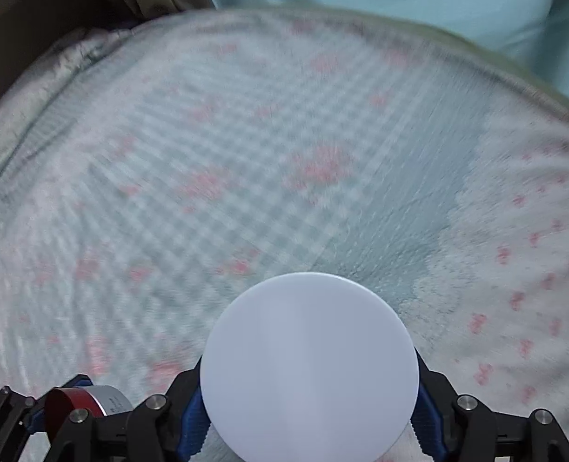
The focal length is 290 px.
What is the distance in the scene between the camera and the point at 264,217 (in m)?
0.229

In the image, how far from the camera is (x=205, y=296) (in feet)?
0.696

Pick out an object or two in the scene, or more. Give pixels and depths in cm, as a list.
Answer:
- white-lidded jar [309, 378]: 7.2 cm
- blurred checked bedspread [263, 177]: 24.5 cm

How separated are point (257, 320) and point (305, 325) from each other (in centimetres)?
1.4

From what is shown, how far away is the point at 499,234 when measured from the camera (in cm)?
18.0

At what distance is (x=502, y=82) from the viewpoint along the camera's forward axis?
0.240m

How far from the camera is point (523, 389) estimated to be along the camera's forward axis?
0.126m

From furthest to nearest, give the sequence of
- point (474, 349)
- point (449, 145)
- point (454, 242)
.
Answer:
1. point (449, 145)
2. point (454, 242)
3. point (474, 349)

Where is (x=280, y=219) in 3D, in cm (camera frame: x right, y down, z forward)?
(-0.3, -0.9, 22.5)

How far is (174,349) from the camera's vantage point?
7.86 inches

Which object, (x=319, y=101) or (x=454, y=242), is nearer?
(x=454, y=242)

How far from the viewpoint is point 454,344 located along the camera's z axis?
0.157m

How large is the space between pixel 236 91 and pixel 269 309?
303 millimetres

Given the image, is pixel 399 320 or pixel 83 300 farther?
pixel 83 300

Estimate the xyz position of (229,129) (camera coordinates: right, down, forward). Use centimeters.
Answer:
(-5.9, -10.7, 28.3)

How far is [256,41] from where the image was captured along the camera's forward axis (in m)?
0.362

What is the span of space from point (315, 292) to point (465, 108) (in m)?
0.283

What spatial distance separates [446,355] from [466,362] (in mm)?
16
